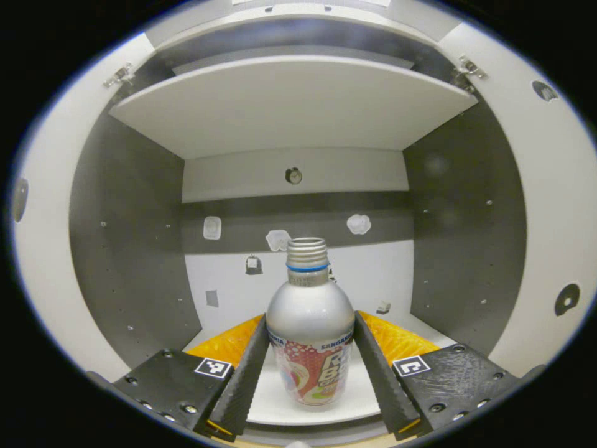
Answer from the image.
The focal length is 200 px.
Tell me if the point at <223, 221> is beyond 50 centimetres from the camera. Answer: Nope
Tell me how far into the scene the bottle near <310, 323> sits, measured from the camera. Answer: 9.7 centimetres
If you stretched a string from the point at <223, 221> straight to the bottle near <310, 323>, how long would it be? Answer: 30.7 centimetres
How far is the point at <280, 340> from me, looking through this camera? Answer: 10.0 centimetres
